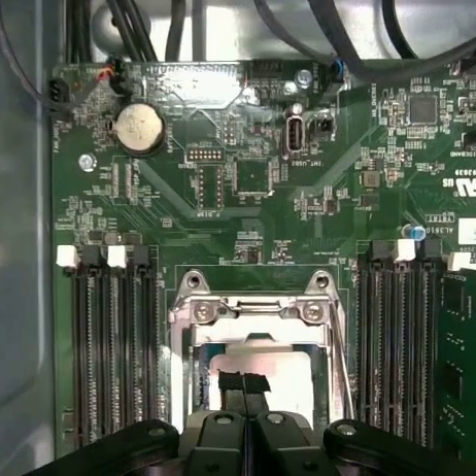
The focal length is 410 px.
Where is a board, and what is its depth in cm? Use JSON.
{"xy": [230, 188], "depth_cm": 18.0}
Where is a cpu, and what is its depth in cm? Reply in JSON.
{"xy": [286, 368], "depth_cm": 17.2}
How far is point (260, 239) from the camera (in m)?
0.180
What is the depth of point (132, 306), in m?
0.178
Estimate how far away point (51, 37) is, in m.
0.182
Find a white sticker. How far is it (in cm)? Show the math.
Pixel: (472, 232)
Edge pixels: (473, 217), (473, 244)
Span in pixels = 244 - 217 = 27 px
Actual span: about 1.2 cm
Depth = focal length * actual span / span in pixels = 410 * 1.2 / 27 = 18.2 cm
